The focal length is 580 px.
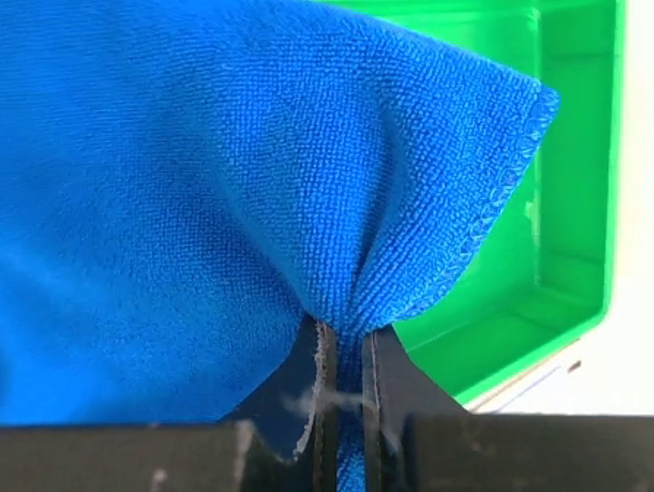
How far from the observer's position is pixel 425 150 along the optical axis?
12.1 cm

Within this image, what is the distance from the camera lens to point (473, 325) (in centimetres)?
41.7

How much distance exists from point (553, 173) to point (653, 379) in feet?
0.645

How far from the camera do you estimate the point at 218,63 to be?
134 millimetres

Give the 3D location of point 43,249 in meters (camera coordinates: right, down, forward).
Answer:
(-0.079, 0.001, 0.165)

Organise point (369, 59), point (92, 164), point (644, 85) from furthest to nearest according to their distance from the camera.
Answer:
point (644, 85), point (92, 164), point (369, 59)

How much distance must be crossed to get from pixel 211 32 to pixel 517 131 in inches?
2.92

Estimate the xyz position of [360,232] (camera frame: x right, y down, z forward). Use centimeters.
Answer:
(0.7, -0.3, 12.2)

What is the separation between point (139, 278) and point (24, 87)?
60 millimetres

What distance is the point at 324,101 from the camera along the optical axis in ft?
0.417

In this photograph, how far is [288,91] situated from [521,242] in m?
0.350

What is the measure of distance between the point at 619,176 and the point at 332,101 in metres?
0.367

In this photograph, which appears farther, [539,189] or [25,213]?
[539,189]

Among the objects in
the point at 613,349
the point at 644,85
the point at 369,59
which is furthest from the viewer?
the point at 613,349

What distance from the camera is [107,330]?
0.525 ft

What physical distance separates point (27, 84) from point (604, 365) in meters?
0.491

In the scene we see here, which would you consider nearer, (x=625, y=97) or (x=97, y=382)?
(x=97, y=382)

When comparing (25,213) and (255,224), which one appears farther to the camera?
(25,213)

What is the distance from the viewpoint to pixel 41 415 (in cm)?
18.6

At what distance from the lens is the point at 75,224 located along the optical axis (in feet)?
0.519

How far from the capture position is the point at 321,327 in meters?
0.123

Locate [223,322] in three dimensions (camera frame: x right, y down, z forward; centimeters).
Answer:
(-2.5, 1.9, 14.2)

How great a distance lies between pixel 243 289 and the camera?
0.138 meters
